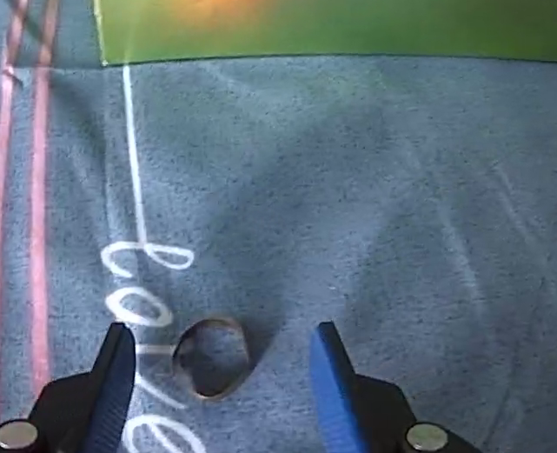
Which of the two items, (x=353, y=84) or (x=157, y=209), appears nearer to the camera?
(x=157, y=209)

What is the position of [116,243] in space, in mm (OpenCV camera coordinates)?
(-45, 5, 146)

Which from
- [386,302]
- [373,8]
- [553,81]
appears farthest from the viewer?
[553,81]

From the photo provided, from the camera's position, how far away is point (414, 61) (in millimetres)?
205

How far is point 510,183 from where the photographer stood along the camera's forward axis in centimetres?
17.9

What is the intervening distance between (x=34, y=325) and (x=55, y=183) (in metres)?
0.047

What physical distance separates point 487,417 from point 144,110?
14.4cm

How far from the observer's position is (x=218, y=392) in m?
0.128

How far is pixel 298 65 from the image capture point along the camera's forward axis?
19.5 cm

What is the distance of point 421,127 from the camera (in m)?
0.186

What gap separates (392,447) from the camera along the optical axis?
78mm

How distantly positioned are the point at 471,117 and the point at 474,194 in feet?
0.121

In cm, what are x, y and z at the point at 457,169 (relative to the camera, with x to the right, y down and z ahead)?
(6.2, -1.9, 17.8)

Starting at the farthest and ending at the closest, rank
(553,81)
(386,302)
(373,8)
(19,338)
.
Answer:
(553,81) > (373,8) > (386,302) > (19,338)

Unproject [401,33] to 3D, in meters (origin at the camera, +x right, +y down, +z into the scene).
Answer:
(0.049, -0.073, 0.194)

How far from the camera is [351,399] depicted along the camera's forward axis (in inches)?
3.56

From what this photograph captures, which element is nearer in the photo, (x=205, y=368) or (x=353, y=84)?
(x=205, y=368)

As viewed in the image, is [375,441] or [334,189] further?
[334,189]

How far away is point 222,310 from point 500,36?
0.531 ft

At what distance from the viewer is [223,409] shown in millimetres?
126

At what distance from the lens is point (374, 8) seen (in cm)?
18.0

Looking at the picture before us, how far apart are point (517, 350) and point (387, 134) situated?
8.5 cm

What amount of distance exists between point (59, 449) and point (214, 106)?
133 mm
